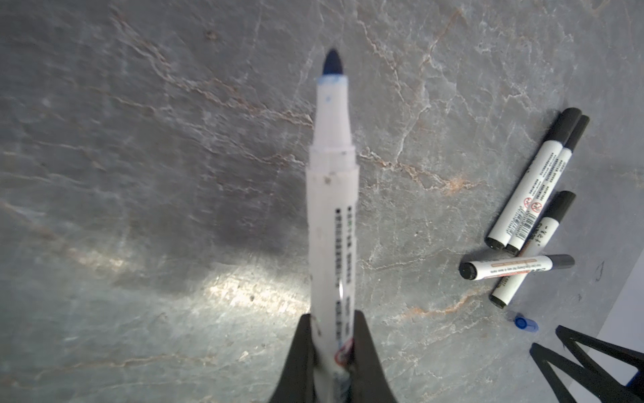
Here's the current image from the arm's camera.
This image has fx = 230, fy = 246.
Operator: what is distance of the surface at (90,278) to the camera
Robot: Depth: 9 centimetres.
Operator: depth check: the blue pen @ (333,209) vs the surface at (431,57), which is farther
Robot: The surface at (431,57), I'd say.
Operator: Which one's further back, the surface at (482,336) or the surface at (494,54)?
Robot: I think the surface at (482,336).
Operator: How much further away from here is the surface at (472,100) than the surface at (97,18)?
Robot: Roughly 8 centimetres.
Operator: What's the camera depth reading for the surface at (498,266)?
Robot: Roughly 19 centimetres from the viewpoint.
